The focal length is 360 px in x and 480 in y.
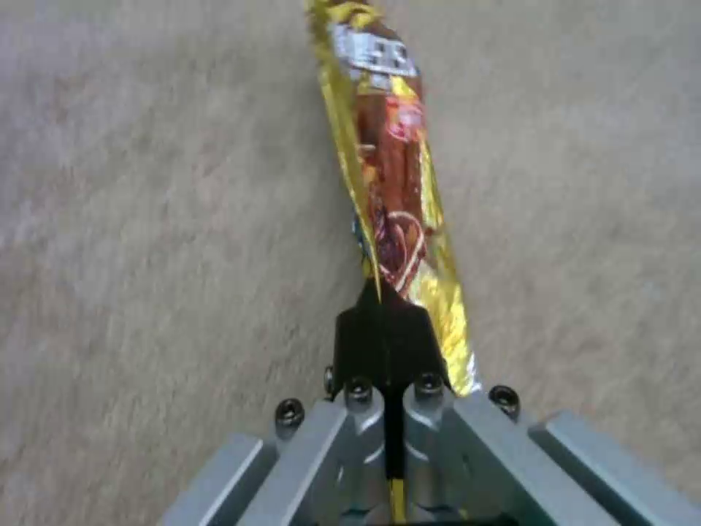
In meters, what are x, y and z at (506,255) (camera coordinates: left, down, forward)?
(-0.078, -0.001, 0.180)

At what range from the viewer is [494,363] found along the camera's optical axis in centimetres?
15.2

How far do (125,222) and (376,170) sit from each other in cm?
11.5

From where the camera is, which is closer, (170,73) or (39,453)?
(39,453)

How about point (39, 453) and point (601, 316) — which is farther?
point (601, 316)

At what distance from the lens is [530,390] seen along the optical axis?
0.149 meters

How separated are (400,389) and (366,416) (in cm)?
1.3

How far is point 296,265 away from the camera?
0.162 meters

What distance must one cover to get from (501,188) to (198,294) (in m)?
0.162

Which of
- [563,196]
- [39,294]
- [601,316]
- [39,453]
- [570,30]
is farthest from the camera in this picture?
[570,30]

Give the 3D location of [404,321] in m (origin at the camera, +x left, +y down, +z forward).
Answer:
(-0.017, 0.015, 0.112)

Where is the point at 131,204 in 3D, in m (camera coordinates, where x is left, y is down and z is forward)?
(0.102, -0.019, 0.166)

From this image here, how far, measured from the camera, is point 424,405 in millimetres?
84

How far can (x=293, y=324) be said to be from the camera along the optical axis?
149mm

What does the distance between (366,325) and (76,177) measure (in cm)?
15.4

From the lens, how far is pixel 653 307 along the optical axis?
0.176m

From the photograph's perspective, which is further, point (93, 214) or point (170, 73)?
point (170, 73)

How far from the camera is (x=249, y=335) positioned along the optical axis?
144mm

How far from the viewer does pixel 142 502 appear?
0.377ft

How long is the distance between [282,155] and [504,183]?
0.124m

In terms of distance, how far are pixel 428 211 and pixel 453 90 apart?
12.4 cm

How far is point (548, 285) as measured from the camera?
0.175 meters

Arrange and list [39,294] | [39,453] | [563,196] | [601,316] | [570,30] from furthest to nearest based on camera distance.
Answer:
[570,30] → [563,196] → [601,316] → [39,294] → [39,453]
